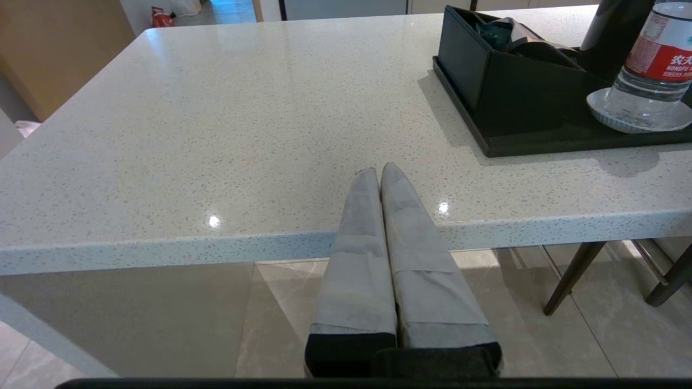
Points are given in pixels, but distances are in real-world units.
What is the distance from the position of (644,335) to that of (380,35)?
1.206 meters

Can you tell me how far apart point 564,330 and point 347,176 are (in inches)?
43.23

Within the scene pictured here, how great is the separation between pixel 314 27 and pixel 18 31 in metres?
1.667

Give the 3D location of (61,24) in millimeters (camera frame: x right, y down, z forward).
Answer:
(-1447, -886, 1765)

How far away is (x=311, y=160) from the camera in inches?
15.11

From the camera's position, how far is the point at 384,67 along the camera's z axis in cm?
53.6

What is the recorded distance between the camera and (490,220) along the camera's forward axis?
0.313 metres

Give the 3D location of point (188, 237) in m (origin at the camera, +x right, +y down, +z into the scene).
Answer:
(-0.141, 0.035, 0.311)

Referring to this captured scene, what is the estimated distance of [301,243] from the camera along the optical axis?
0.317 m

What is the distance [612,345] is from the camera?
1051 millimetres

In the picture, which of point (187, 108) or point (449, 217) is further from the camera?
point (187, 108)

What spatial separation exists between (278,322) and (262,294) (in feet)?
0.409

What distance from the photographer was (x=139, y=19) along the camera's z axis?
8.767ft

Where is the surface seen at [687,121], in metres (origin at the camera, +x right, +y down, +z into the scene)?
(0.373, -0.084, 0.378)

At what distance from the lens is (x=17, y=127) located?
1.491 meters

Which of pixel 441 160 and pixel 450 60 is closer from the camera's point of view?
pixel 441 160

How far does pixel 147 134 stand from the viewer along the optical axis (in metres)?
0.432

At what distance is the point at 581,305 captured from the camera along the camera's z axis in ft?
3.752

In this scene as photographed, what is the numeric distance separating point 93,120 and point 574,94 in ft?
1.948

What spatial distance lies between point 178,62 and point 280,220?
41.1 centimetres

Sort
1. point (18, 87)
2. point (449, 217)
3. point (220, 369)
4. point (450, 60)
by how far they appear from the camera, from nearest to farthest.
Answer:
point (449, 217)
point (450, 60)
point (220, 369)
point (18, 87)

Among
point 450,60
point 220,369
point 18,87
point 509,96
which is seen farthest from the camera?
point 18,87
